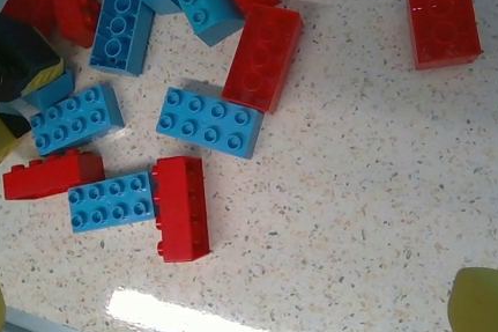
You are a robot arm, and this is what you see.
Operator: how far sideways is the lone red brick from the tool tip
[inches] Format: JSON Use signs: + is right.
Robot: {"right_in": 4.9}
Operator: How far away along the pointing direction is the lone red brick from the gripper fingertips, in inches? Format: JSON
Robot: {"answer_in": 7.2}
